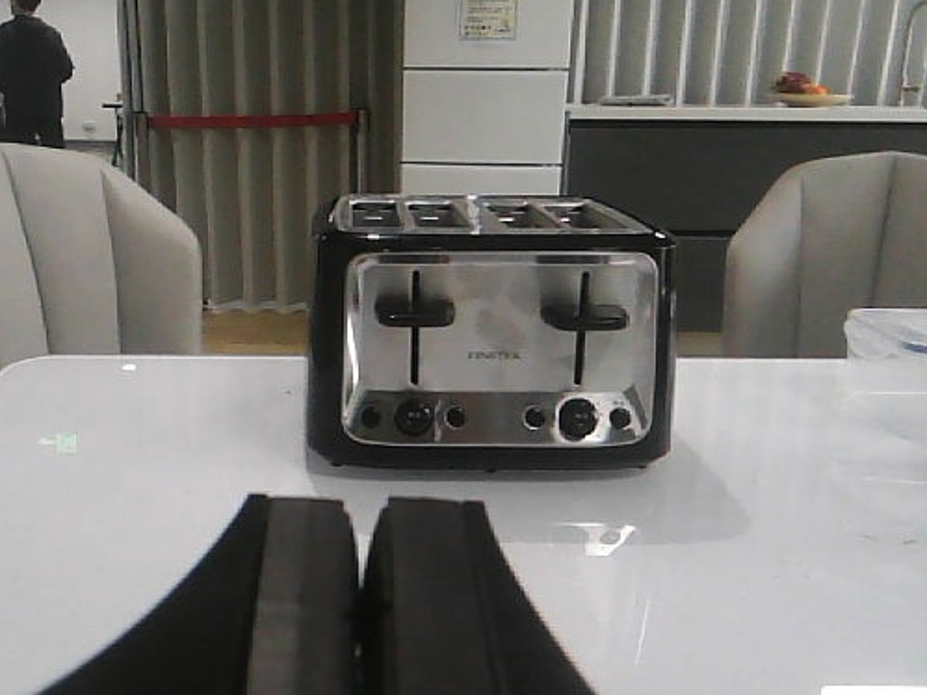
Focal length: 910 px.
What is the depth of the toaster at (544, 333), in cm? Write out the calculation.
True size: about 24.9 cm
Opposite edges: (310, 328), (673, 336)
Apparent size = sqrt((673 - 310)^2 + (336 - 328)^2) = 363 px
Distance = focal length * true size / apparent size = 910 * 24.9 / 363 = 62.4 cm
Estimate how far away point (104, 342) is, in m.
1.624
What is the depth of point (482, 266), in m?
0.616
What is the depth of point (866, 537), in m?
0.576
